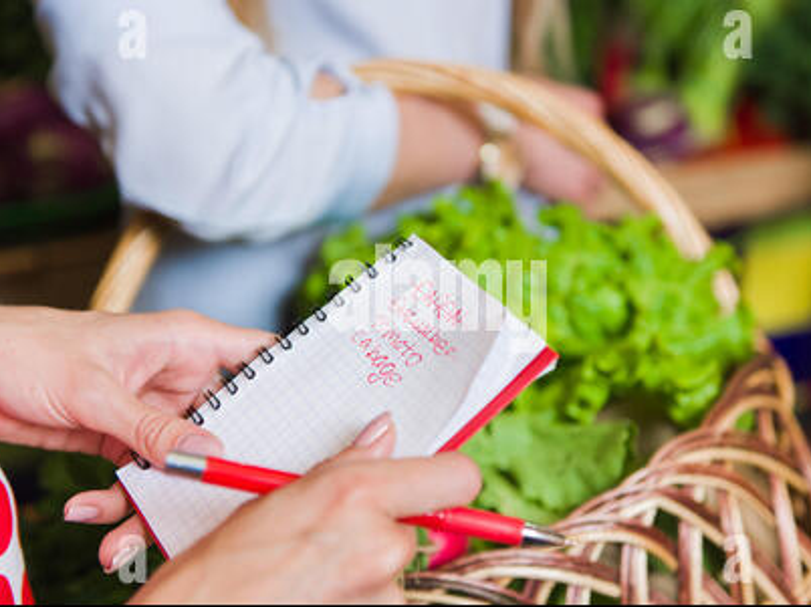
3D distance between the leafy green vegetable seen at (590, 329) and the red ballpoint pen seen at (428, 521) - 223 millimeters
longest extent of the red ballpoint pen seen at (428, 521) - 140 millimeters
